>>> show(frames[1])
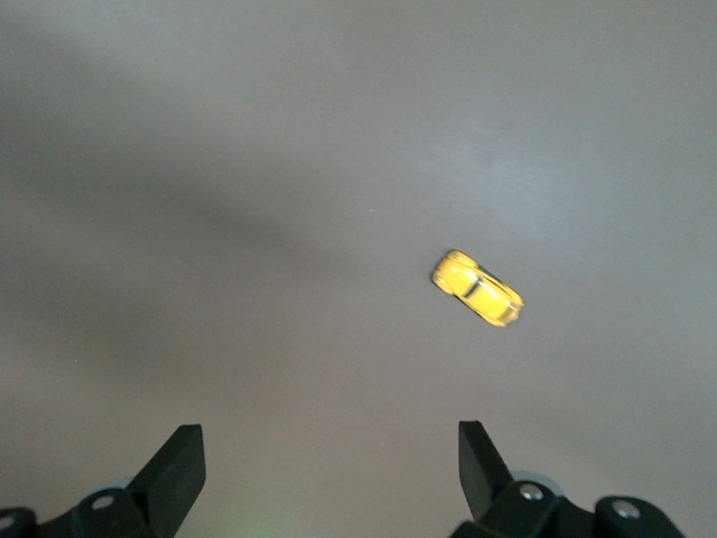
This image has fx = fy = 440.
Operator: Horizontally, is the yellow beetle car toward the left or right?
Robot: right
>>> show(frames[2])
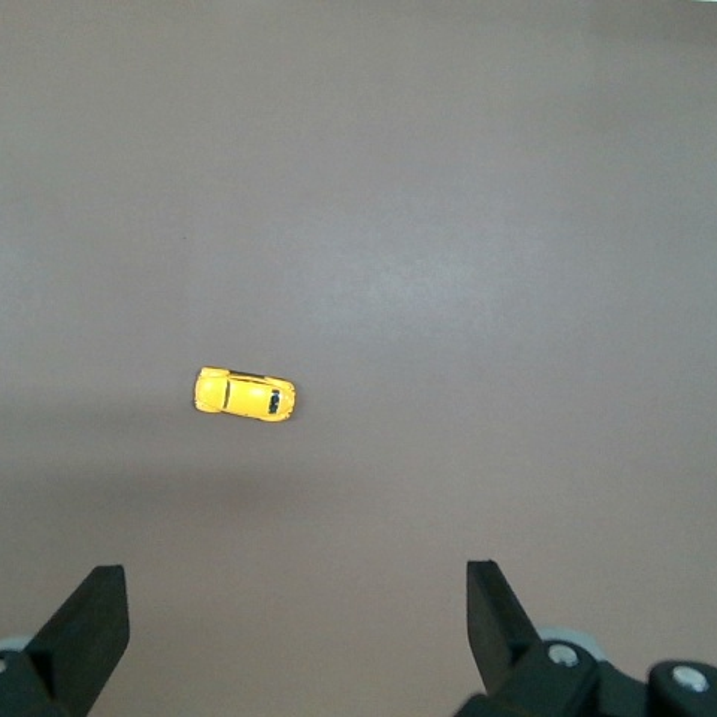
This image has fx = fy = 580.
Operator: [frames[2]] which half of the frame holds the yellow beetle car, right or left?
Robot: left
